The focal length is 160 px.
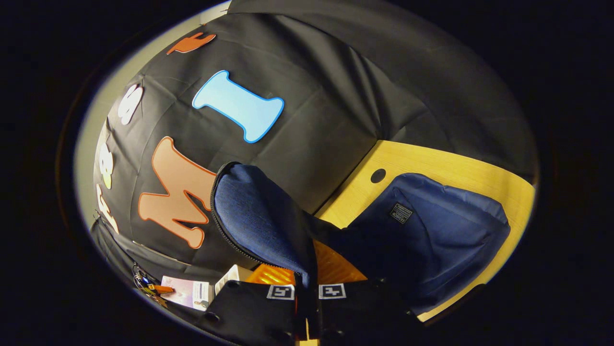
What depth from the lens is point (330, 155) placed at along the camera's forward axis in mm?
498

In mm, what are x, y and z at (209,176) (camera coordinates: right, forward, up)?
(-298, 398, 2)

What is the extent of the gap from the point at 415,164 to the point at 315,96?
38.2 cm

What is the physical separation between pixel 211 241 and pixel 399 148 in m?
0.774

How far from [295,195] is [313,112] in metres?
0.308

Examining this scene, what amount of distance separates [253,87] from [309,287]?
518mm

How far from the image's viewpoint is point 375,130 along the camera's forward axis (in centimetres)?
51.4

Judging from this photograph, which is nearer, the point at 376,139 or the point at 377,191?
the point at 377,191

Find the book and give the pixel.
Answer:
(184,292)

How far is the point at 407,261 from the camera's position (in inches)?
6.93

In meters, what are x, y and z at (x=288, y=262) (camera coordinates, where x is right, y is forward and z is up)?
(-0.012, 0.081, -0.060)

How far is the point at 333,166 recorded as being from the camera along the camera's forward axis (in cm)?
51.7

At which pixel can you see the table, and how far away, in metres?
[431, 161], 0.322 metres

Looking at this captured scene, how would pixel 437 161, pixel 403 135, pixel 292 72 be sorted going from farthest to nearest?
pixel 403 135
pixel 292 72
pixel 437 161

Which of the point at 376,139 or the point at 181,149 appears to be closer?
the point at 181,149

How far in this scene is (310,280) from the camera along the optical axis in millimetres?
74

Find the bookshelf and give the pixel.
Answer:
(235,271)

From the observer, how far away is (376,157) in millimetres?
522

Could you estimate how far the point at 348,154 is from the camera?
0.522 metres

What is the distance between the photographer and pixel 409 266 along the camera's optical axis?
166mm
